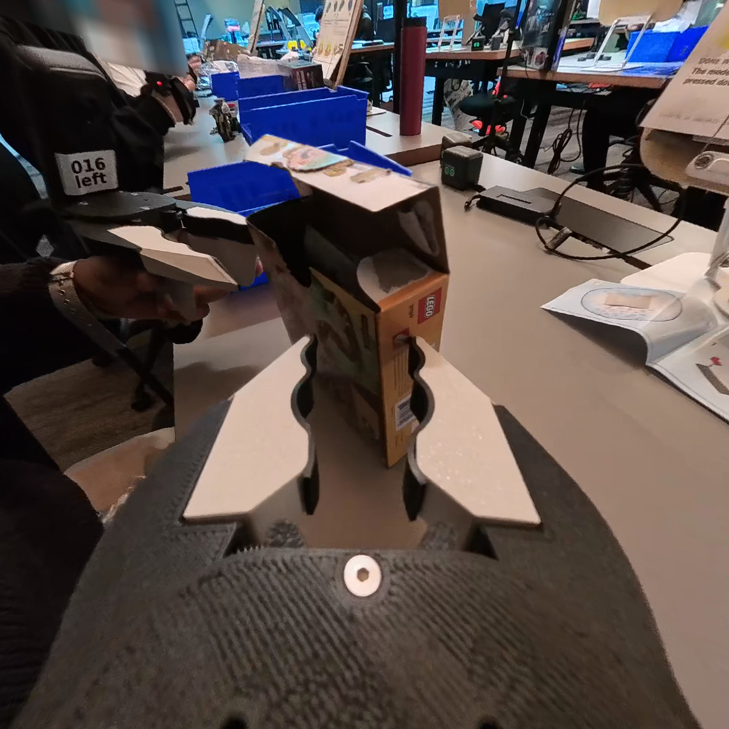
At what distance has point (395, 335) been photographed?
0.480 feet

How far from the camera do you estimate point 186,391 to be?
309mm

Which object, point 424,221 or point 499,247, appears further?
point 499,247

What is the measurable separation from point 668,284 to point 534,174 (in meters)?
0.42

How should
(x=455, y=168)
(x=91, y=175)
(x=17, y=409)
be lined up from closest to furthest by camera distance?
1. (x=91, y=175)
2. (x=455, y=168)
3. (x=17, y=409)

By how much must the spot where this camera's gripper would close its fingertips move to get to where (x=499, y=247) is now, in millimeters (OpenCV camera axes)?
(203, -161, 307)

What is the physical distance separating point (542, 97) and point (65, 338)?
232.0cm

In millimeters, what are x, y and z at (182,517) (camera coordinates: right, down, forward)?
(-37, 31, 62)

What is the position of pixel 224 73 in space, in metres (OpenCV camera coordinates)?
(-0.659, -1.366, 1.437)

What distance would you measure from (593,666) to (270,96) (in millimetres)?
1096

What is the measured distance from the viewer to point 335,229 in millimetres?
172

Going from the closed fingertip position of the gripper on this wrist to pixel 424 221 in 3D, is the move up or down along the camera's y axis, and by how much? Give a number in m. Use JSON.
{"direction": "up", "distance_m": 0.045}

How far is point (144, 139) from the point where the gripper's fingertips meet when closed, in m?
1.05

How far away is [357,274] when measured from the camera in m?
0.14

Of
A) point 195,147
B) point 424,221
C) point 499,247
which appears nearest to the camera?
point 424,221

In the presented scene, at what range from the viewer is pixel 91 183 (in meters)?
0.23

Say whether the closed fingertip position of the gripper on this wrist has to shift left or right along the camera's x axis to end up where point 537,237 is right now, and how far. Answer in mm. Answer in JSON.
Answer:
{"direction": "right", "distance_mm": 267}

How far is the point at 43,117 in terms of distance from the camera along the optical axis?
0.19m

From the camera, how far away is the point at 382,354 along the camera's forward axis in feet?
0.49

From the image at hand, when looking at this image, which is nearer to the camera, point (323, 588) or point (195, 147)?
point (323, 588)

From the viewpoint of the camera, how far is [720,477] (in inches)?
8.74

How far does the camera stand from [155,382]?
102.8 centimetres

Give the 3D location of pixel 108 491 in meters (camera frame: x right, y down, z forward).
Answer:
(-0.244, 0.121, 0.292)

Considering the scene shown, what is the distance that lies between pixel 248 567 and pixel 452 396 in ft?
0.22

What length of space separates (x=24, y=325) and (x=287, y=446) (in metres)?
0.37

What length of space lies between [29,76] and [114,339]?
0.695 feet

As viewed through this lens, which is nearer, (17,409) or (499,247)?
(499,247)
